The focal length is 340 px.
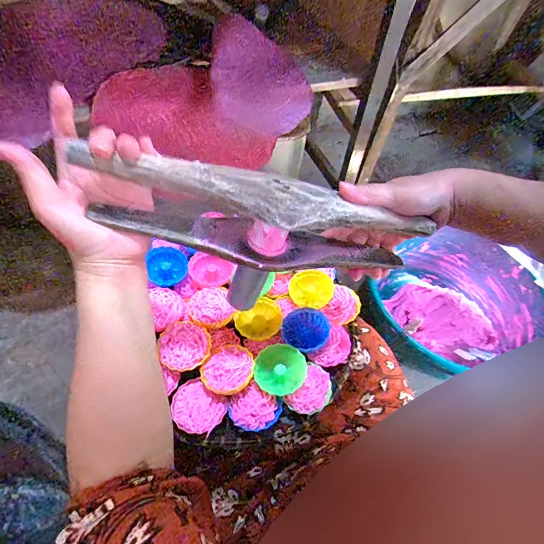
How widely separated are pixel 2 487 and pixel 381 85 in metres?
0.994

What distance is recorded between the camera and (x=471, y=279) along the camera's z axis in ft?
3.149

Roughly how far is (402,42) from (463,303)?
24.42 inches

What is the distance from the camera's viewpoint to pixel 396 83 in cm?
80.1

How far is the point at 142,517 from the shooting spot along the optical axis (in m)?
0.220

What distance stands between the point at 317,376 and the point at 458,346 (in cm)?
50.9

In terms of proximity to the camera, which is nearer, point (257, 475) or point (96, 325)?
point (96, 325)

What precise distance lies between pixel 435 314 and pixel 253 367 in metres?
0.653

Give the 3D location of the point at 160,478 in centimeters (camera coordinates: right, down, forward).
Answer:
(-8.4, 15.5, 25.5)

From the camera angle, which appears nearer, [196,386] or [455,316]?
[196,386]

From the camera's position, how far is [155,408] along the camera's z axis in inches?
11.19

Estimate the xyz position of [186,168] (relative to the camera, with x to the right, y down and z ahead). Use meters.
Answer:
(-0.067, -0.081, 0.266)

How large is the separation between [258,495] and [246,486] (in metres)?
0.021

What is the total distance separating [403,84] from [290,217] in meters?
0.724

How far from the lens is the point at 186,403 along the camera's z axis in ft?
1.265

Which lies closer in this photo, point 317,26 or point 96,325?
point 96,325

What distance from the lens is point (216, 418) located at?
1.251 feet

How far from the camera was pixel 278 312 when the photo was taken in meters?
0.448

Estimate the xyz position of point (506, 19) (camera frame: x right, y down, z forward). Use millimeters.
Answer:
(914, -985, 1324)

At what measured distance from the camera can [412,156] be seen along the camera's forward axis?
1.724 meters

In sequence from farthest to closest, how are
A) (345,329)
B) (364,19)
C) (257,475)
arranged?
1. (364,19)
2. (257,475)
3. (345,329)

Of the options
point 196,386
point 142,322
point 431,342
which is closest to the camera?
point 142,322

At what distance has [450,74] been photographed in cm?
158.6
